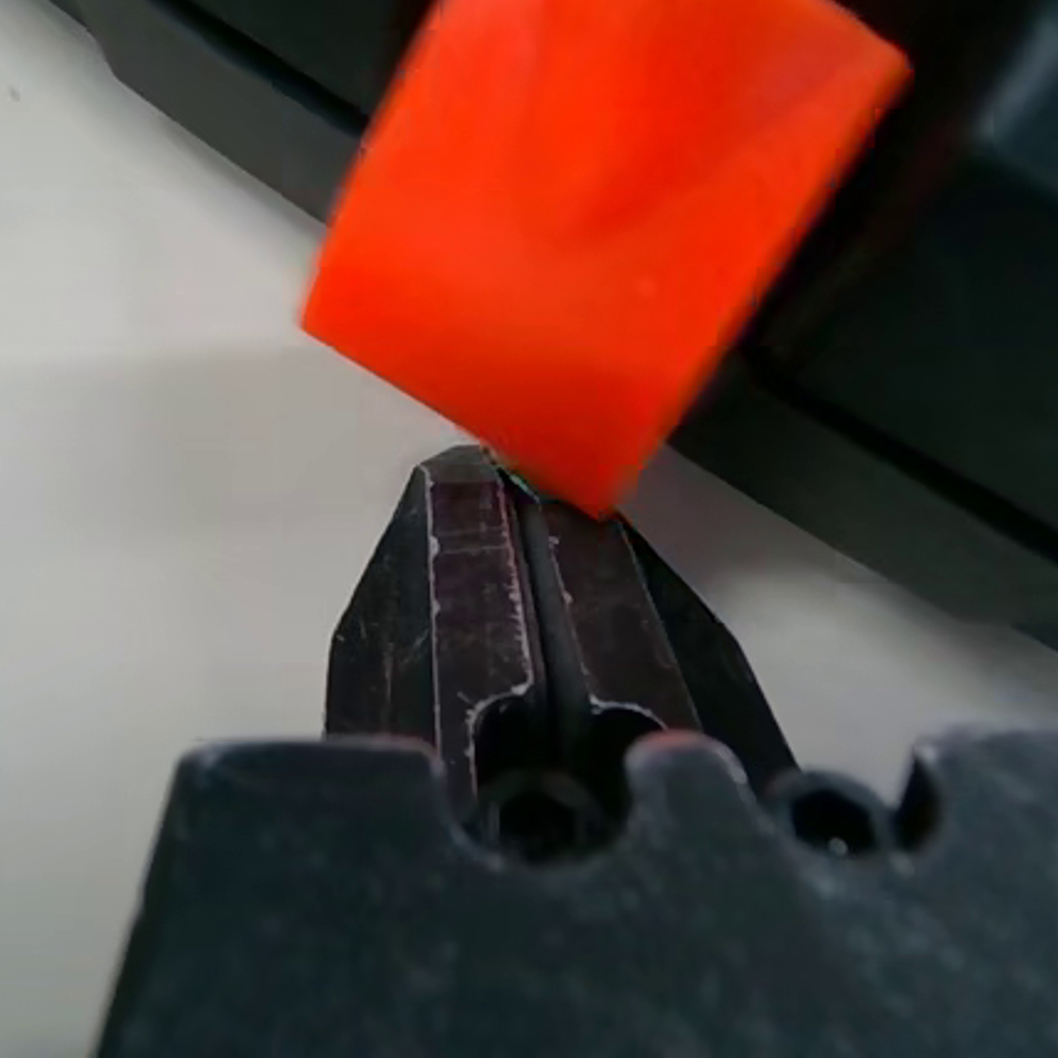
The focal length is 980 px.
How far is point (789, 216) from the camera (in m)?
0.063
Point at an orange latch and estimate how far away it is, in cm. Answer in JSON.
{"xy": [601, 184], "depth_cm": 6.4}
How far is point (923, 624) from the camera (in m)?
0.102
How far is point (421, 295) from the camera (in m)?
0.069
